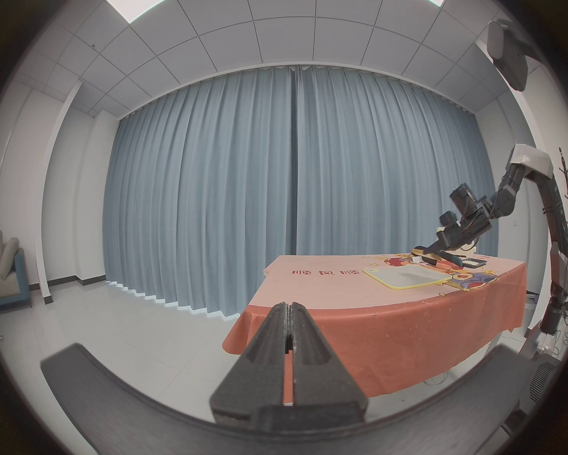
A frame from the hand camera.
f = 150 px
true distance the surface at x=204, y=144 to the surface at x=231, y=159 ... 0.43 meters.
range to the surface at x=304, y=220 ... 1.30 meters.
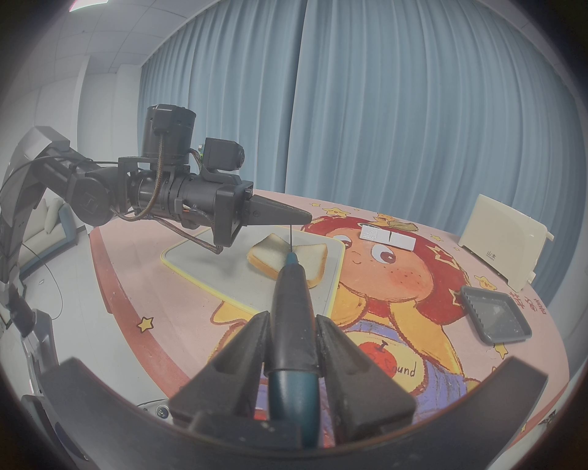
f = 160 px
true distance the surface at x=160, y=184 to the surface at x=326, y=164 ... 0.99 meters.
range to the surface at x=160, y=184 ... 0.12 meters.
